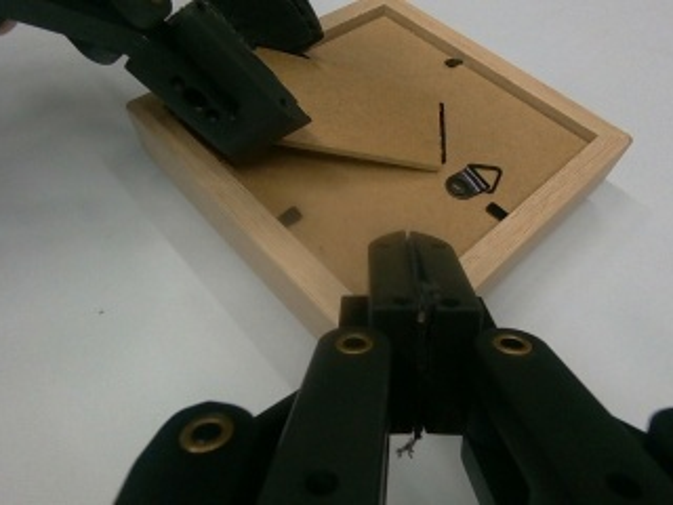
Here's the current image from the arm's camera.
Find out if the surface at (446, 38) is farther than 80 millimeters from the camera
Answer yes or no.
Yes.

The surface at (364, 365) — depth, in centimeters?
Around 6.4 centimeters.

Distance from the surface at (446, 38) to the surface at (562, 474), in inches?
Around 6.7 inches.

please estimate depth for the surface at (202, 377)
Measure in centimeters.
Around 13.4 centimeters.

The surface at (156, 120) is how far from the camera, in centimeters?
Around 14.8 centimeters.

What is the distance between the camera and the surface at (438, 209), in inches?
Around 5.3 inches.

